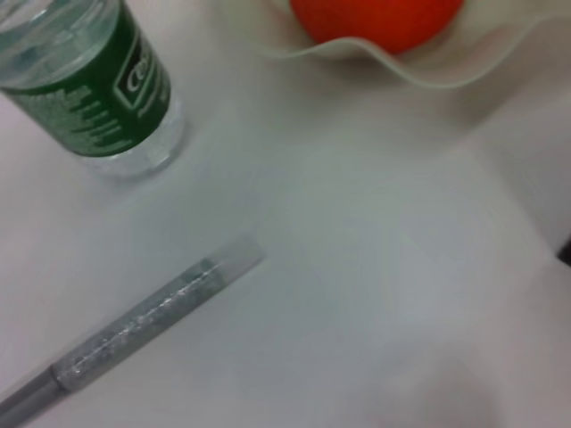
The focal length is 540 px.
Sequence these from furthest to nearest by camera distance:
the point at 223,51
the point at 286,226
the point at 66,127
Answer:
1. the point at 223,51
2. the point at 286,226
3. the point at 66,127

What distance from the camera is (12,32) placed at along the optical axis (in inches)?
6.58

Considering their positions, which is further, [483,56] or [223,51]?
[223,51]

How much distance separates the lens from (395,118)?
0.830 feet

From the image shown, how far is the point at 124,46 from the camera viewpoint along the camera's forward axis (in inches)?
7.78

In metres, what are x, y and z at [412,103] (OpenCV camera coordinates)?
(0.057, -0.052, 0.254)

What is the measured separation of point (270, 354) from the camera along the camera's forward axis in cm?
22.2

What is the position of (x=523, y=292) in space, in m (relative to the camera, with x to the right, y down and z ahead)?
(0.092, 0.031, 0.217)

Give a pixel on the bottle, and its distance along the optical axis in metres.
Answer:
[89,80], 0.192 metres

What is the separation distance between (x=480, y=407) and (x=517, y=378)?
0.71 inches

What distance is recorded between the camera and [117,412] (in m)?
0.222

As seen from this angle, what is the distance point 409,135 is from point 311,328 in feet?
0.323

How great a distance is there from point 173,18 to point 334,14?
0.341 feet

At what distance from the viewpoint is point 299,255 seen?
0.772ft

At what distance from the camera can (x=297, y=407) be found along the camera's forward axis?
213 mm

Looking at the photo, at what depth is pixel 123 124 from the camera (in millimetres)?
218

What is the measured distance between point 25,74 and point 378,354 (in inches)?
6.45

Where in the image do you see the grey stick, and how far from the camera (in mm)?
(153, 325), 227 mm

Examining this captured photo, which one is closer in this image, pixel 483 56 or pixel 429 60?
pixel 483 56
